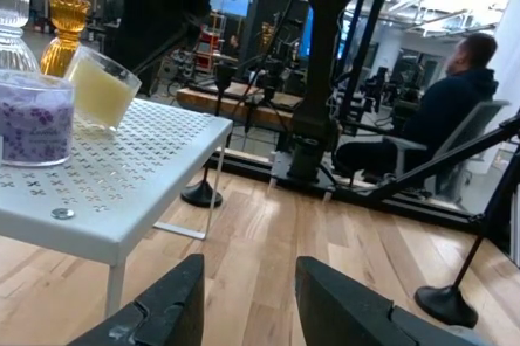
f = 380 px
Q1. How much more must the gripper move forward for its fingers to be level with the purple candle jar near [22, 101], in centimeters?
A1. 12 cm.

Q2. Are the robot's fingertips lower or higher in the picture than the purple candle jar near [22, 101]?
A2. Lower.

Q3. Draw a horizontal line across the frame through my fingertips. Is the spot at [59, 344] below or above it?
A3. Below.

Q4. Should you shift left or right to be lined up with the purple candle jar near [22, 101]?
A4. Left.

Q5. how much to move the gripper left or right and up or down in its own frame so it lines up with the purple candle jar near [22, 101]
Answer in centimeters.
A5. Left by 12 cm, up by 4 cm.

